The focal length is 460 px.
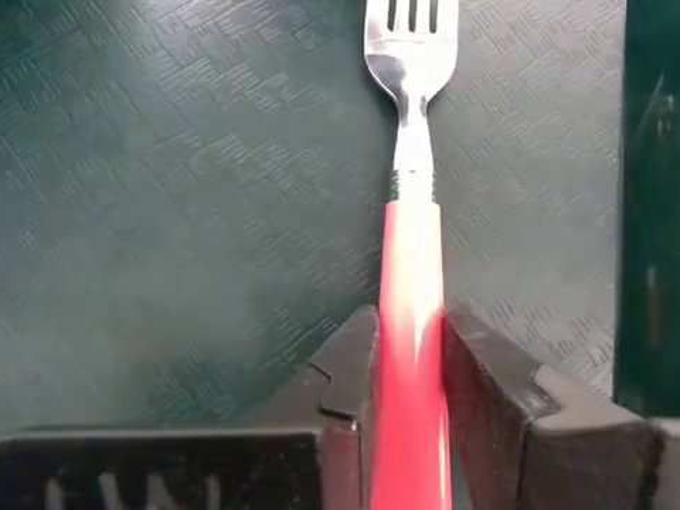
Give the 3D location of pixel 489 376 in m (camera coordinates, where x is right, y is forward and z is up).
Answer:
(0.023, 0.070, -0.019)

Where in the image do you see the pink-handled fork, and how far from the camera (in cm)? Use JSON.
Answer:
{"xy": [411, 213], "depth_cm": 11.0}

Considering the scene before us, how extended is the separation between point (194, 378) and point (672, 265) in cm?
13.2

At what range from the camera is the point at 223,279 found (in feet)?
0.412

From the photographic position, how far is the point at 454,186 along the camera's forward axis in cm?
13.0

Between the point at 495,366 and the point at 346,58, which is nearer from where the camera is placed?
the point at 495,366

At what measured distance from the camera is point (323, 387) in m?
0.067

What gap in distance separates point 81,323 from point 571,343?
0.129 metres

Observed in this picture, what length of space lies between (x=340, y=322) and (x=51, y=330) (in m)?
0.072

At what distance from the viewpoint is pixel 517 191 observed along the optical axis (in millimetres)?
131

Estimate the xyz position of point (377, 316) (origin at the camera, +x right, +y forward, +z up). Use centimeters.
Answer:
(0.8, 9.7, -1.3)

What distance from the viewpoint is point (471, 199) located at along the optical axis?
0.131m

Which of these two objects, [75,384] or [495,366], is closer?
[495,366]

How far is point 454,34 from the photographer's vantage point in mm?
122

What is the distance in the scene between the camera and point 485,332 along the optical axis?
0.086 meters

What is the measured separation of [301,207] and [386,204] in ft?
0.086

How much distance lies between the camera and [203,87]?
5.19 inches
